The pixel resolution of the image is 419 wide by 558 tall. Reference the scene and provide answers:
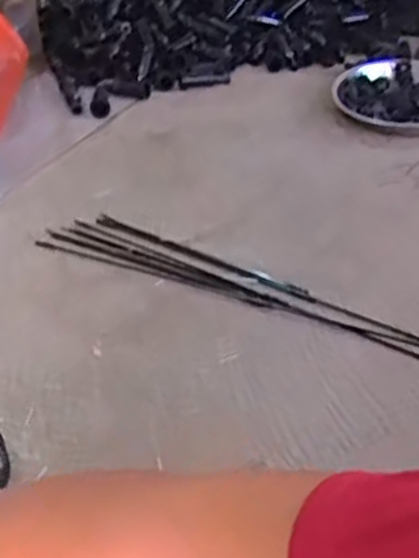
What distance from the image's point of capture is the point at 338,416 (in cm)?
51.9

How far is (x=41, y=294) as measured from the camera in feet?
2.119

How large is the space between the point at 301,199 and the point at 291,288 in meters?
0.152

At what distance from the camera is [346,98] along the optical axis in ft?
2.947

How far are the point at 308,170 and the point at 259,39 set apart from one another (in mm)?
344

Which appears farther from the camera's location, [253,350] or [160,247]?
[160,247]

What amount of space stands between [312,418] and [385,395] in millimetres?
58

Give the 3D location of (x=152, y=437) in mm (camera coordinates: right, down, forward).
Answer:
(-37, 104, 509)

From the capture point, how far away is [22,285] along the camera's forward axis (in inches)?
25.82

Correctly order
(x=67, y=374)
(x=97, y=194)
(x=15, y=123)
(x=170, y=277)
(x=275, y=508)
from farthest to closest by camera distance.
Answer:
(x=15, y=123) > (x=97, y=194) > (x=170, y=277) > (x=67, y=374) > (x=275, y=508)

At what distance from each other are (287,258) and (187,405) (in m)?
0.202

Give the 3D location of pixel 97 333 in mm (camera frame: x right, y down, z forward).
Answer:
(-86, 43, 600)

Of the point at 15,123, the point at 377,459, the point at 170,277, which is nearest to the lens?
the point at 377,459

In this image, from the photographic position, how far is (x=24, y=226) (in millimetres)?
738

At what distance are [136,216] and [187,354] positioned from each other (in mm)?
214

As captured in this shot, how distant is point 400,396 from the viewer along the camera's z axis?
529 mm

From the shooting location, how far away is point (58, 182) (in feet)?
2.645

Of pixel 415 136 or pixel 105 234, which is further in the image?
pixel 415 136

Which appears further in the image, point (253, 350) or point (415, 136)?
point (415, 136)

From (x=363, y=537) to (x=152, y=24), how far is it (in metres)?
0.917

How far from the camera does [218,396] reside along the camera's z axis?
53.6cm

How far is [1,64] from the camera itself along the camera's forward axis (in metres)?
0.868

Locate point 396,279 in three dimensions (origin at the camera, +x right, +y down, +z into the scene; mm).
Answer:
(163, 0, 664)
